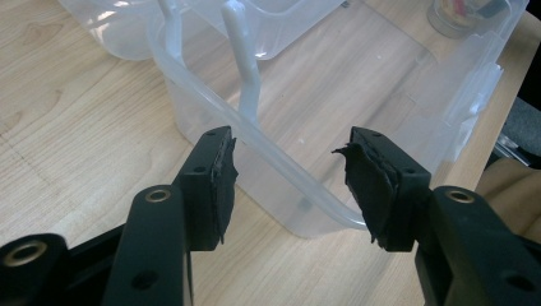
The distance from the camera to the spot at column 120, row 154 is 230 millimeters.
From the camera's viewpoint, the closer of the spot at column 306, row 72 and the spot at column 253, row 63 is the spot at column 253, row 63.
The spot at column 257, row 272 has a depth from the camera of 215 millimeters.
